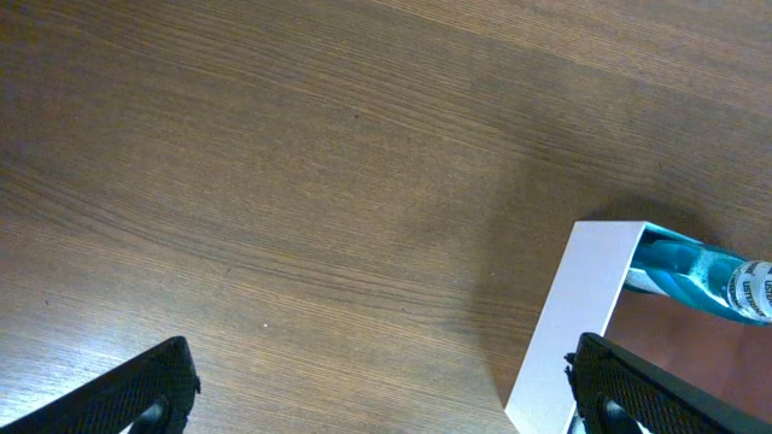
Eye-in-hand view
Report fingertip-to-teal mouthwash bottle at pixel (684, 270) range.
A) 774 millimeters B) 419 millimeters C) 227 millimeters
C) 227 millimeters
